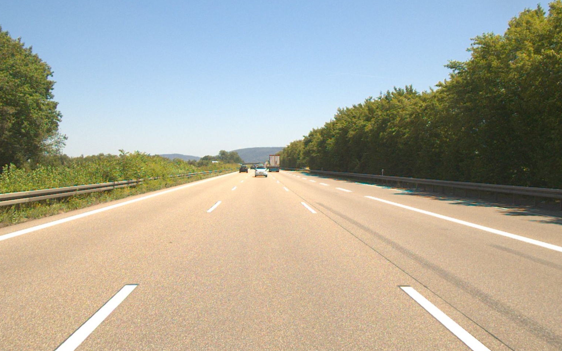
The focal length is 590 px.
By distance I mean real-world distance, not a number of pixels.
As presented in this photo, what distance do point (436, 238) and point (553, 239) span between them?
2.43 metres

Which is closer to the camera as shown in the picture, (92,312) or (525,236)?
(92,312)

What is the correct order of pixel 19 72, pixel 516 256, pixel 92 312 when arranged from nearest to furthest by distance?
pixel 92 312
pixel 516 256
pixel 19 72

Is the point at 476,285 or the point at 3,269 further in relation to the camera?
the point at 3,269

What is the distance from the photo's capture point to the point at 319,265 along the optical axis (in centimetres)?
921

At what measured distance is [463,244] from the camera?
11.7 m

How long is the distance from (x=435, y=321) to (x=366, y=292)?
140cm

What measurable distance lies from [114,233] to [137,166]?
2157 cm

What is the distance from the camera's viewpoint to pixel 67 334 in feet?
17.5

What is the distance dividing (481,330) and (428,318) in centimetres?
57

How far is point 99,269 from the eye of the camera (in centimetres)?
864

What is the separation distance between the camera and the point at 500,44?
95.6ft

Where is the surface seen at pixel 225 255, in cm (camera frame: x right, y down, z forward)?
(-93, 129, 999)

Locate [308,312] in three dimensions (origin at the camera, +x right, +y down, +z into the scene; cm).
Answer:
(29, 136, 621)

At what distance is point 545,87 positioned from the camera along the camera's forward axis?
26687 millimetres

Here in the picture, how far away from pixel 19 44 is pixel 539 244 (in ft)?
233

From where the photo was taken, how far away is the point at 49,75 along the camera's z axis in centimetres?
7023

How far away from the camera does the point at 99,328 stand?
218 inches

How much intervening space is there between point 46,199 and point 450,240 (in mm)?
12955

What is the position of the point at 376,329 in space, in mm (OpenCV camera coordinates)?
(890, 1370, 5585)

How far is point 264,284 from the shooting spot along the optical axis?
25.2 feet

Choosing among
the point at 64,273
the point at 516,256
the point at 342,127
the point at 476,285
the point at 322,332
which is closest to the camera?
the point at 322,332

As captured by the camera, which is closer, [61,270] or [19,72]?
[61,270]
